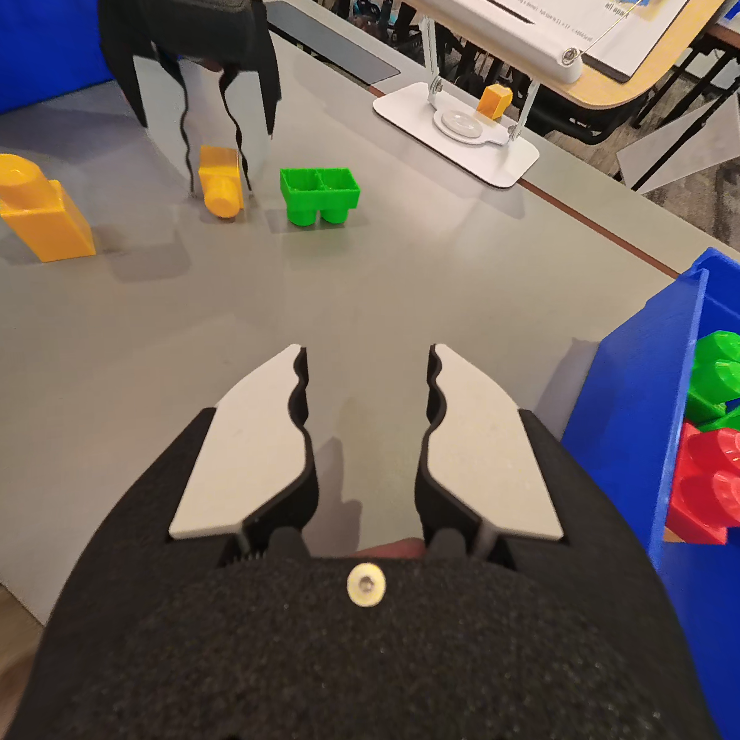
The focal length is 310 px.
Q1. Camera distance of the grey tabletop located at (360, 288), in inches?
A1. 10.8 in

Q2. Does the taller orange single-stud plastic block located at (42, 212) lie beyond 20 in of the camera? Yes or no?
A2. no

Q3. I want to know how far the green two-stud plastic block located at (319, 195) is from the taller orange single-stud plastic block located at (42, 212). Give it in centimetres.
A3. 18.3 cm

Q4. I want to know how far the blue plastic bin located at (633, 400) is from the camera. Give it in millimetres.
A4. 184 mm

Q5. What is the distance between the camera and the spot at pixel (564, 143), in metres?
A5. 2.308 m

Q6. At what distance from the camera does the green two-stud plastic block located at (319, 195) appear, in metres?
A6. 0.264 m

